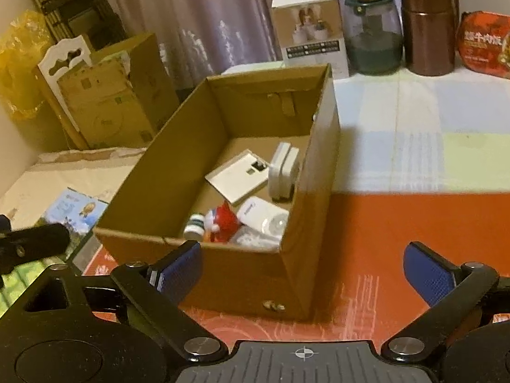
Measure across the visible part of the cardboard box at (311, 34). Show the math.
True size ≈ 13.0 cm
Edges: (277, 40), (342, 30)
Apparent size = √((342 - 277)² + (40 - 30)²) = 66 px
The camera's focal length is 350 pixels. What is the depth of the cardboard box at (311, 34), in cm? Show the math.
Distance = focal length × true size / apparent size = 350 × 13.0 / 66 = 68.9 cm
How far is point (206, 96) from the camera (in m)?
0.552
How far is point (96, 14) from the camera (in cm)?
161.5
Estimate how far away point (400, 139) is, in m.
0.539
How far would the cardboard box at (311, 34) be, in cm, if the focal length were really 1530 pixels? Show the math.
Distance = focal length × true size / apparent size = 1530 × 13.0 / 66 = 301.4 cm
